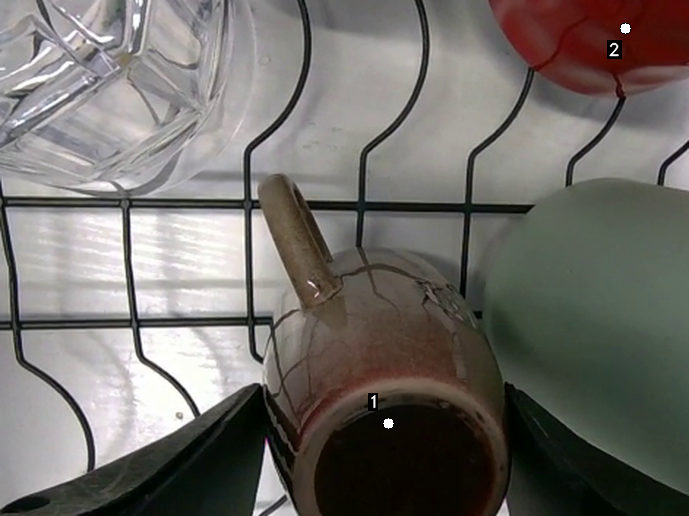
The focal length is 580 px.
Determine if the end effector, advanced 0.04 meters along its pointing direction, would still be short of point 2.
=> Yes
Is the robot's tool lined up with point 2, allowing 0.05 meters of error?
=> No
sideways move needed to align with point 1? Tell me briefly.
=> The side-to-side move that centers the gripper on point 1 is 0.003 meters right.
